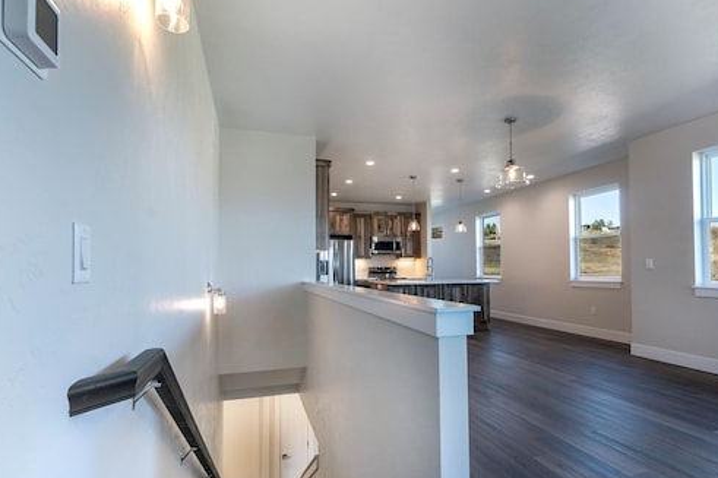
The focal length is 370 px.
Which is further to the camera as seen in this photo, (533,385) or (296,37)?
(533,385)

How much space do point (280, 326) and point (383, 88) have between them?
8.28 feet

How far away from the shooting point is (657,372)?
12.9 feet

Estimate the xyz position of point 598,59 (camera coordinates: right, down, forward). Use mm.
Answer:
(1691, -1262, 2839)

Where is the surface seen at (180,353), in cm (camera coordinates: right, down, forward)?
(-87, 56, 173)

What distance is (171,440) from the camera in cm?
140

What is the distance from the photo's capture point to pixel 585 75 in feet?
10.0

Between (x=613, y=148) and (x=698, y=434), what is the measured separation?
146 inches

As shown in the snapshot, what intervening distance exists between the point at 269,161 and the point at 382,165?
1.99 metres

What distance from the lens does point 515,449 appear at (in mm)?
2282

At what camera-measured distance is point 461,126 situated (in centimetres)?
407

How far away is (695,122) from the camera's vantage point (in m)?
4.12

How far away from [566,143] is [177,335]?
16.0 feet

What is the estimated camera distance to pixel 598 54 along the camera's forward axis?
2.78m

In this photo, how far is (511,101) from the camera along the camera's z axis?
3493mm

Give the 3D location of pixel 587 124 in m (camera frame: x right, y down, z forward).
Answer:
(2.39, -1.18, 4.16)

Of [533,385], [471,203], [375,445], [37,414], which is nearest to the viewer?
[37,414]

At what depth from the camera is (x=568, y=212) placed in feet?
20.9

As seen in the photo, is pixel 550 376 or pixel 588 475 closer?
pixel 588 475

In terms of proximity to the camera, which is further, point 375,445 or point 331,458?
point 331,458

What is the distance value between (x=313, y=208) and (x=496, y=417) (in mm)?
2679

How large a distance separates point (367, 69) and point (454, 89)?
0.82 metres

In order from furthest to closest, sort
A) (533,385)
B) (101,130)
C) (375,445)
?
(533,385), (375,445), (101,130)
